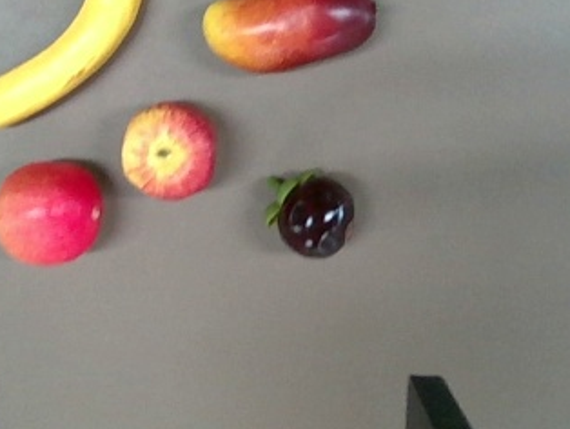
**I want to know how far the apple @ (171, 149) is from the camera.**
484 mm

**Estimate depth: the banana @ (75, 37).**
490 mm

**How far from the banana @ (75, 37) is the apple @ (171, 149)?**
110 mm

**Say the depth of pixel (91, 295).**
572 mm

**the camera and pixel (529, 8) less than 1000 mm apart? Yes or no?**
yes

**What's the range from the camera to pixel (213, 133)?**
496 mm

